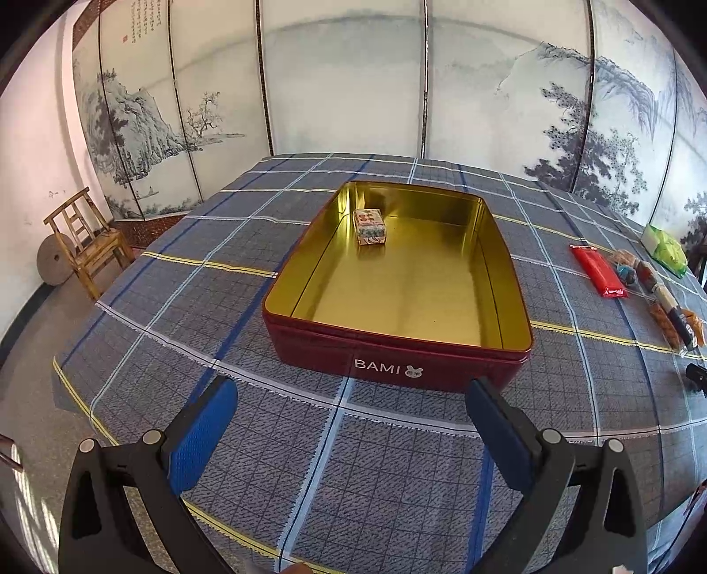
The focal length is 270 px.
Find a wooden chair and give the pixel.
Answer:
(87, 241)

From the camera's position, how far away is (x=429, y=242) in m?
0.305

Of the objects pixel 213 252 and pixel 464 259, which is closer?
pixel 464 259

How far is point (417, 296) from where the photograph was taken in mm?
243

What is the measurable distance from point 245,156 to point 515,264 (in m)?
0.964

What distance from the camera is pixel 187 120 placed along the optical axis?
31.58 inches

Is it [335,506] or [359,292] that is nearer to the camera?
[335,506]

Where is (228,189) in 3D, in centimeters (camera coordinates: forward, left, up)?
(48.0, 25.1, 22.6)

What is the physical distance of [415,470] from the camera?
136 millimetres

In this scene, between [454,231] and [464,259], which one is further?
[454,231]

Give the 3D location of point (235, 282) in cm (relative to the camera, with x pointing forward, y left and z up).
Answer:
(26.3, 12.0, 1.8)

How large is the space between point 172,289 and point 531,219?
52.7cm

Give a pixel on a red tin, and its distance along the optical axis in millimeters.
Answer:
[397,362], 159 millimeters

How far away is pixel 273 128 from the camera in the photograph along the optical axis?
2.441 ft

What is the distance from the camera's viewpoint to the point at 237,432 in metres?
0.153

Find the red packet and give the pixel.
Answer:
[597, 270]

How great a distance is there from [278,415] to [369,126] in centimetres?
79.0

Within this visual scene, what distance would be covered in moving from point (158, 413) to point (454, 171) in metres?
0.634

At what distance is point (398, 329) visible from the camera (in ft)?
0.710

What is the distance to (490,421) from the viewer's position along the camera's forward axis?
0.080 meters
